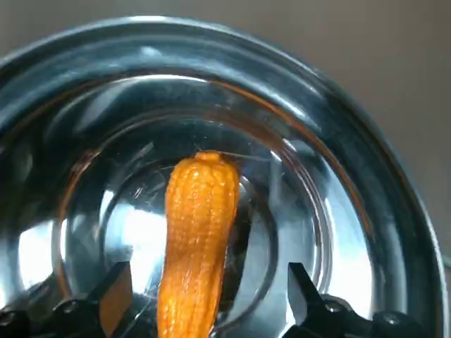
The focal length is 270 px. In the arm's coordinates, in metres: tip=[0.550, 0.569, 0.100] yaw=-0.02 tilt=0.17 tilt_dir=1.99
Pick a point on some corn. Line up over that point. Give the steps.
Corn: at (196, 233)
Spot straight below the gripper: (215, 256)
Error right in the image: about -0.011 m
Error up in the image: about 0.016 m
Image right, in the arm's axes = (cos(yaw), sin(yaw)) = (cos(-0.02), sin(-0.02)) = (1.000, -0.020)
Image up, in the arm's axes = (-sin(yaw), cos(yaw)) = (0.020, 1.000)
Move = error right * image right + error up * image up = -0.011 * (1.000, -0.020) + 0.016 * (0.020, 1.000) = (-0.011, 0.016) m
New position = tip + move = (0.550, 0.569) + (-0.011, 0.016) = (0.539, 0.585) m
Length of the move = sqrt((-0.011)^2 + 0.016^2) = 0.019 m
Lined up before moving (within 0.02 m)? 0.019 < 0.02, so yes
